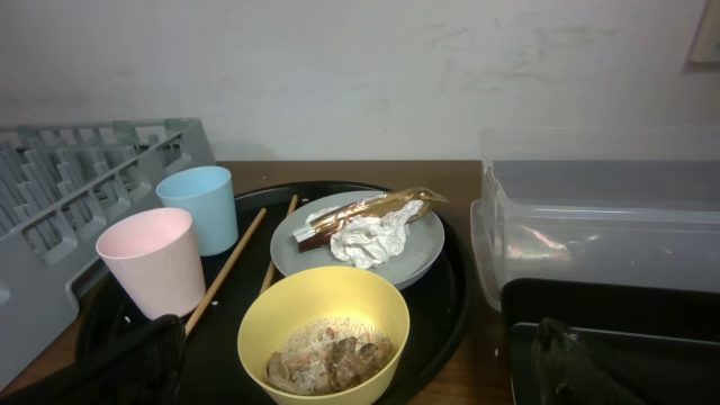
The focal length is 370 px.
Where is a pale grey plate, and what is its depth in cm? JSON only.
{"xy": [406, 266], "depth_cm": 37.3}
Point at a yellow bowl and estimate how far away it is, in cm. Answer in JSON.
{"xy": [335, 290], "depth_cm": 30.7}
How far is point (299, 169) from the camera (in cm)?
63.0
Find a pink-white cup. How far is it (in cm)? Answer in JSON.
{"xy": [133, 243], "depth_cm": 33.4}
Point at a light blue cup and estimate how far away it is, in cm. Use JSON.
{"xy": [196, 181], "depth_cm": 42.4}
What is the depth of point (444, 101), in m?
0.58
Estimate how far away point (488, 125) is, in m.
0.58
